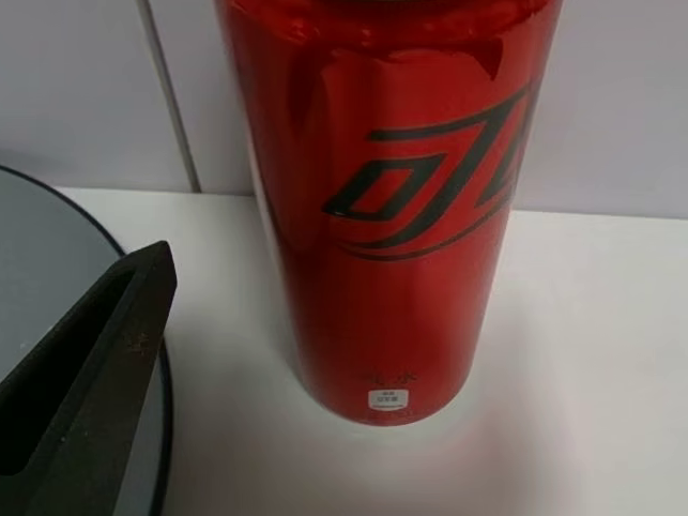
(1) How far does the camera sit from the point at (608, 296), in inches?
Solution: Around 10.0 inches
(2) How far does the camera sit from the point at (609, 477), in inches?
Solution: Around 8.3 inches
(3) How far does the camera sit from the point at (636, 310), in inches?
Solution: Around 9.8 inches
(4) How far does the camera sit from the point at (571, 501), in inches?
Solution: Around 8.2 inches
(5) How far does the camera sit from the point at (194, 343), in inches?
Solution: Around 9.6 inches
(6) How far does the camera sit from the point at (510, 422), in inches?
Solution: Around 8.8 inches
